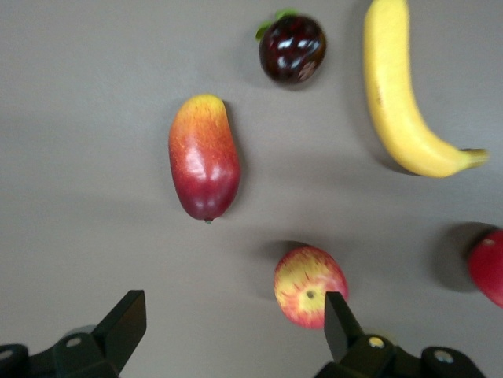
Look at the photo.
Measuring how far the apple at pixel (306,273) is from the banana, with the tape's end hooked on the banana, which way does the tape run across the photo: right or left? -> Left
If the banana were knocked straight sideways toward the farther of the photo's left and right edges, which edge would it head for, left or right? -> Left
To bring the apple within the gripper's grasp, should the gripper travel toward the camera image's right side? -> Yes
